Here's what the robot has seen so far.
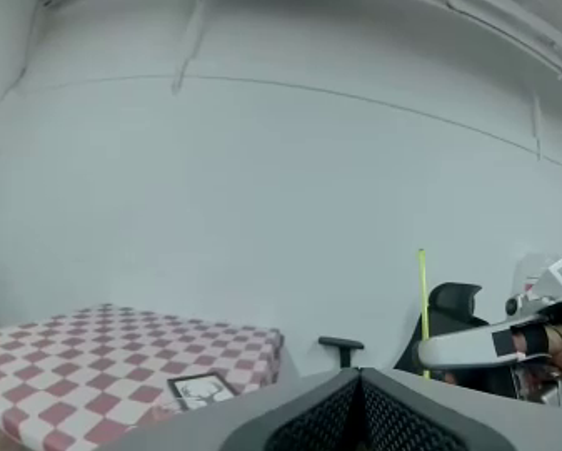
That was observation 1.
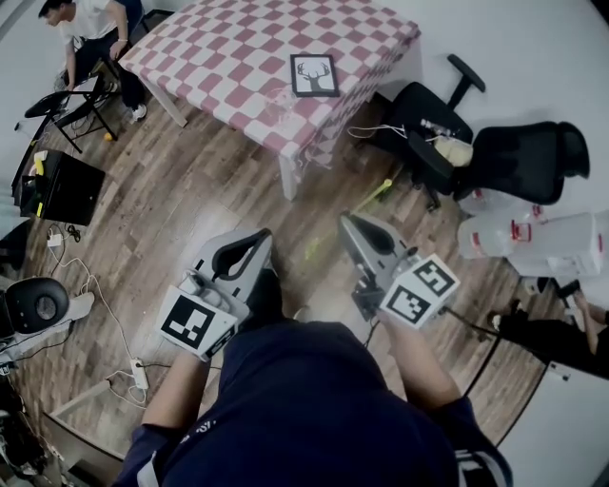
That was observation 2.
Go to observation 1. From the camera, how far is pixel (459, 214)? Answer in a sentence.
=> The camera is 1.24 m from pixel (459, 214).
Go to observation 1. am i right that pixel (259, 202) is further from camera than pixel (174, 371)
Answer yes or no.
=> yes
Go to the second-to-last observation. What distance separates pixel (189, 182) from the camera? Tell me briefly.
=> 1.41 m from the camera.
